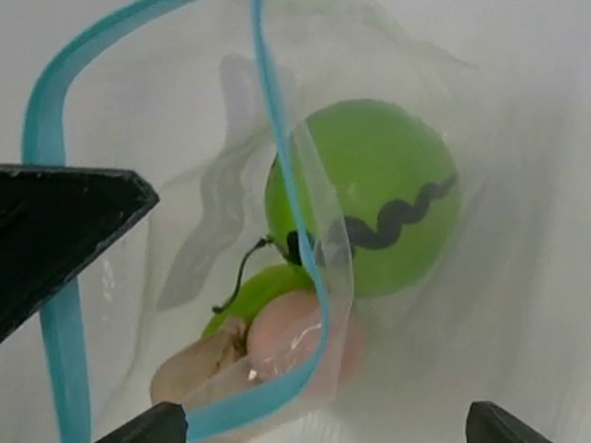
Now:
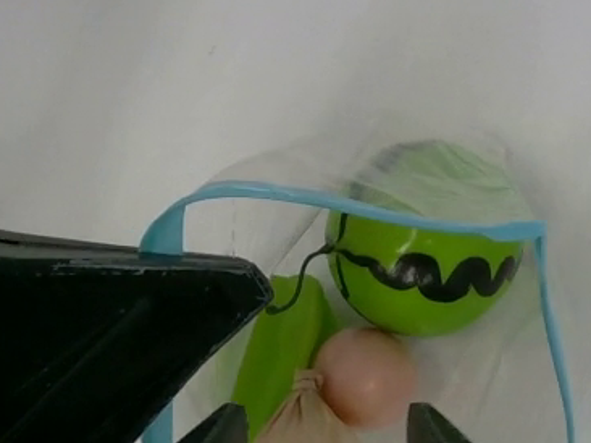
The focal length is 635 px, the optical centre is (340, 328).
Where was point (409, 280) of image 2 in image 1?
moved
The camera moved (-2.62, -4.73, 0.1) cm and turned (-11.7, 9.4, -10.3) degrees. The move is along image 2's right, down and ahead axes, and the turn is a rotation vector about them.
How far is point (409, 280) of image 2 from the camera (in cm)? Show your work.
In image 1: it moved, so can't triangulate
Depth by eye: about 24.4 cm
